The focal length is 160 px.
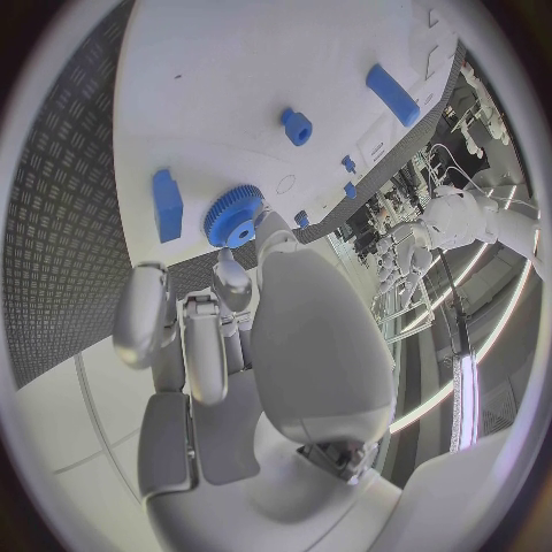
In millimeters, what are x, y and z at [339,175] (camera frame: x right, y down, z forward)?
(106, -125, 210)

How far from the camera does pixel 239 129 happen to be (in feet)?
0.234

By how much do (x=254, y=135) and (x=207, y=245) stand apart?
0.109 metres

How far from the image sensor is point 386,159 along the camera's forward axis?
0.270 metres

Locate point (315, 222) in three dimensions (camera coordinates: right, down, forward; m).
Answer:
(0.109, -0.105, 0.366)

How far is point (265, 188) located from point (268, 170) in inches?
0.75

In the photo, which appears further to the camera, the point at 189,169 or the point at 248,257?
the point at 248,257

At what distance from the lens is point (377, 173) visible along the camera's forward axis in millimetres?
326

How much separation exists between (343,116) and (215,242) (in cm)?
14.3

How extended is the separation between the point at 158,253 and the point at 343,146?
0.212 metres

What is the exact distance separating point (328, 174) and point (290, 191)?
2.60 inches

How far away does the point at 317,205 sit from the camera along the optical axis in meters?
0.269

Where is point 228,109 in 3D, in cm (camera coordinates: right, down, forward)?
(-2.1, -6.5, 5.8)

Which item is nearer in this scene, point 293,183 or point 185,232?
point 185,232

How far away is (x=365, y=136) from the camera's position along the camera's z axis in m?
0.143

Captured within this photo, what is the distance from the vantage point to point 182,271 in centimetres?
17.6

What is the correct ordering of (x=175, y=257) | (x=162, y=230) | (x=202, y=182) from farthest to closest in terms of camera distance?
1. (x=175, y=257)
2. (x=202, y=182)
3. (x=162, y=230)

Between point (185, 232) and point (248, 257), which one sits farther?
point (248, 257)

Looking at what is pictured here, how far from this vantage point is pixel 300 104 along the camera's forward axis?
2.90 inches

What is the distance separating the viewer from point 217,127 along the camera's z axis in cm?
6.3

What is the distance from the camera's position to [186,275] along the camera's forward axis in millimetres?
191

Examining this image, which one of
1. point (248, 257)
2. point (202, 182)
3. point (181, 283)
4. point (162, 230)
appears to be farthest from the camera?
point (248, 257)

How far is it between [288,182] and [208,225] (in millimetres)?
90
